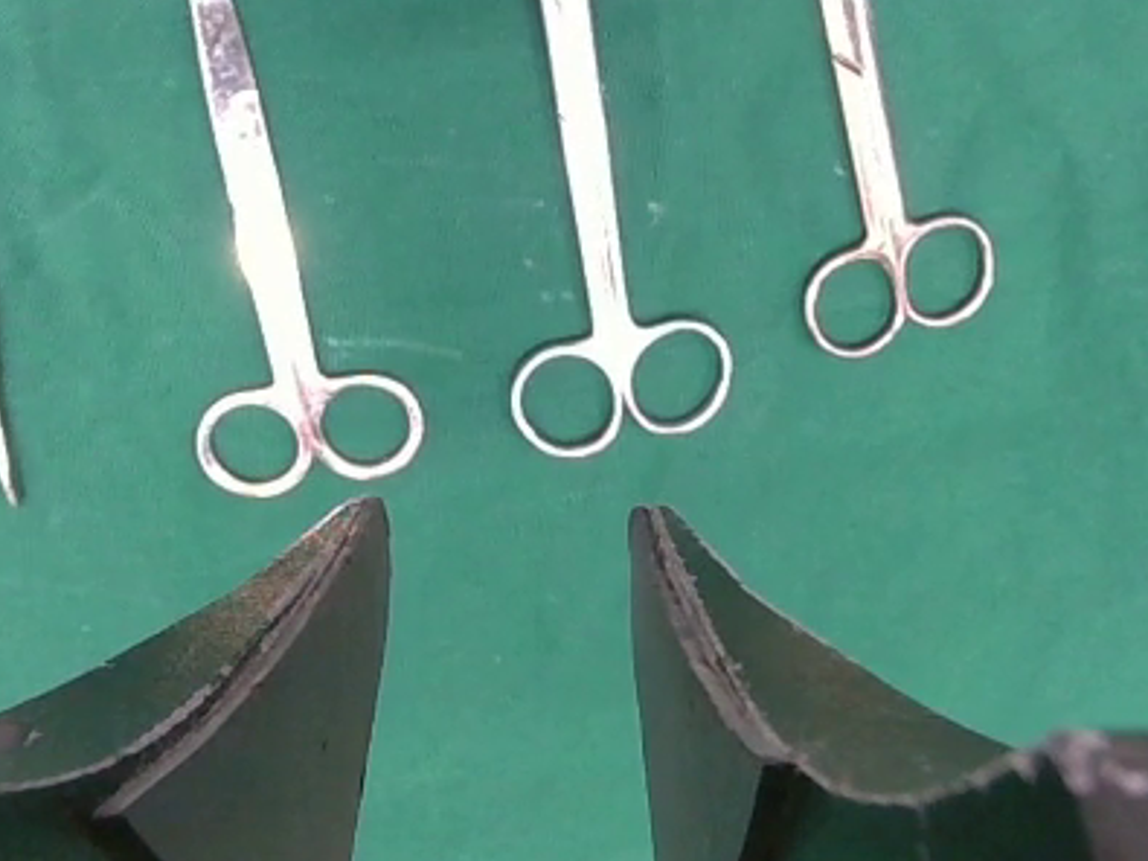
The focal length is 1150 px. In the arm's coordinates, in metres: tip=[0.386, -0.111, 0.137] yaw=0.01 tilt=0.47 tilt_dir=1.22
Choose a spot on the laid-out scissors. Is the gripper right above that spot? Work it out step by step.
Laid-out scissors: pixel (620, 338)
Where the gripper would land: (444, 239)
Offset right in the picture ≈ 0.042 m
Offset up in the picture ≈ -0.026 m
Picture right, in the arm's axes = (cos(yaw), sin(yaw)) = (cos(0.01), sin(0.01)) = (1.000, 0.010)
Picture up, in the arm's axes = (-sin(yaw), cos(yaw)) = (-0.010, 1.000)
Move = offset right × picture right + offset up × picture up = 0.042 × (1.000, 0.010) + (-0.026) × (-0.010, 1.000) = (0.042, -0.026) m
Target = tip + move = (0.386, -0.111) + (0.042, -0.026) = (0.428, -0.137) m
Distance to move = √(0.042² + (-0.026)²) = 0.049 m
Lined up (within 0.02 m)? 0.049 ≥ 0.02, so no
